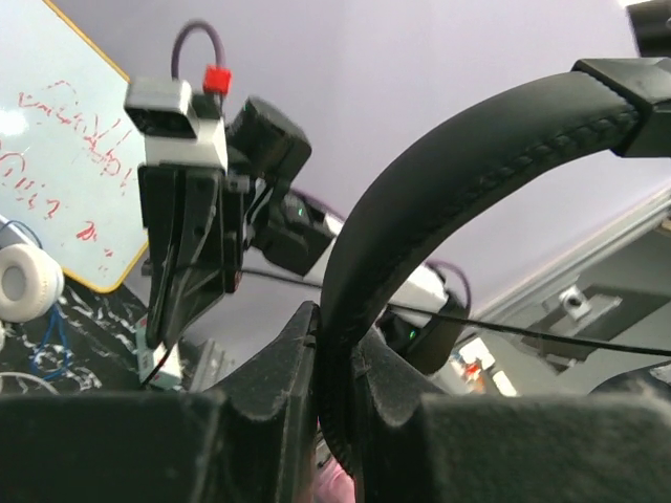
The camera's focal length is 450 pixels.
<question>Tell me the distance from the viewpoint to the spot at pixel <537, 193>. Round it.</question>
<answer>About 0.85m.</answer>
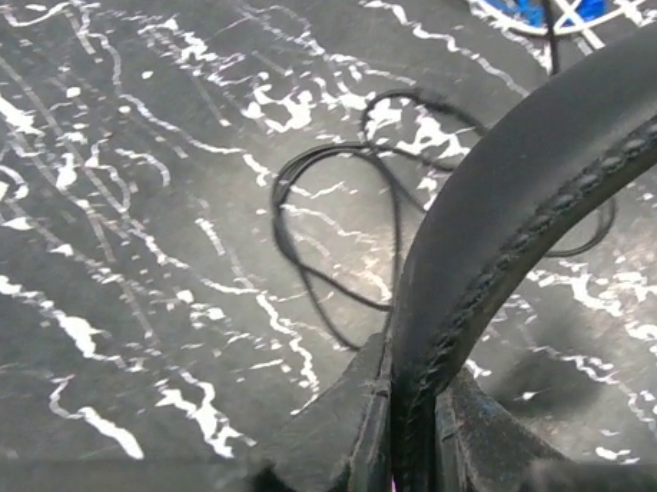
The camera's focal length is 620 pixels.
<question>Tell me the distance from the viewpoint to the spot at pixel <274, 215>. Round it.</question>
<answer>About 0.40m.</answer>
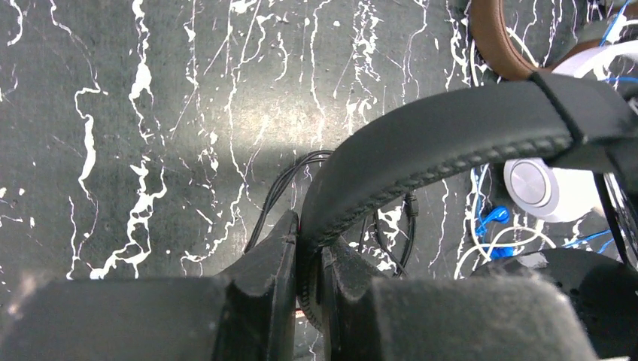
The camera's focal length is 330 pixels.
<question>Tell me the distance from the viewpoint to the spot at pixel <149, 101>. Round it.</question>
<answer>About 0.25m.</answer>
